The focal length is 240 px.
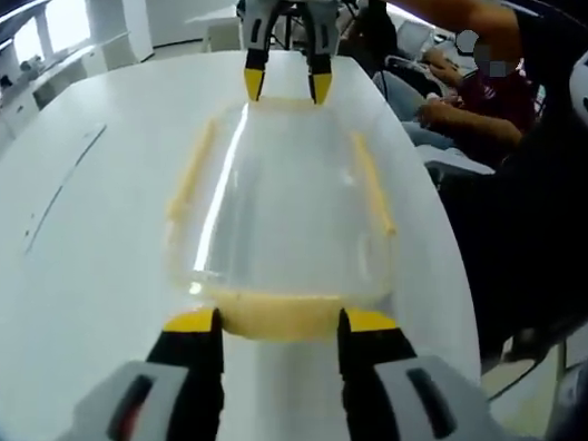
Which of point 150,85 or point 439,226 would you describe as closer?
point 439,226

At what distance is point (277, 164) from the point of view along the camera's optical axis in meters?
0.24

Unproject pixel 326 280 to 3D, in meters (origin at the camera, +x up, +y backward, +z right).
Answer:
(-0.048, -0.183, 0.027)

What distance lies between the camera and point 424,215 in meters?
0.25

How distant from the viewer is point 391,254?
220 millimetres

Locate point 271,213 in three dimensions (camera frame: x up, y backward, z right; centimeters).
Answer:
(0.6, -21.1, -2.1)

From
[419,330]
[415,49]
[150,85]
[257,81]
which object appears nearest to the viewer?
[419,330]

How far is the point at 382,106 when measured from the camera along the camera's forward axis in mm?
408

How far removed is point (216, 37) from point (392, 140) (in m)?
2.81

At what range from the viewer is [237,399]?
0.14m

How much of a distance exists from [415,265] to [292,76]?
46.1 cm

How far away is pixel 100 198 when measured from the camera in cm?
23.1

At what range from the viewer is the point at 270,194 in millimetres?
221

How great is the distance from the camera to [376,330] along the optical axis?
0.291 feet

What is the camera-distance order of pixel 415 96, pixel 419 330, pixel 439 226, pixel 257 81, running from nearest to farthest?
pixel 419 330 < pixel 257 81 < pixel 439 226 < pixel 415 96

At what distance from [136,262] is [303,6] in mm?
312

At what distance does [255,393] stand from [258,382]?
1.0 centimetres

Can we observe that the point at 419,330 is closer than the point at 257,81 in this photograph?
Yes

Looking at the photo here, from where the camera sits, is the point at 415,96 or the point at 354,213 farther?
the point at 415,96

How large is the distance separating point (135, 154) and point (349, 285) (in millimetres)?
334

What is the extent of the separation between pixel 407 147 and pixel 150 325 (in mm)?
404

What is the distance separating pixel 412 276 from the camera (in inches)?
8.21

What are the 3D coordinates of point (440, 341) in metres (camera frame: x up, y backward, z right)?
(-0.117, -0.170, 0.141)
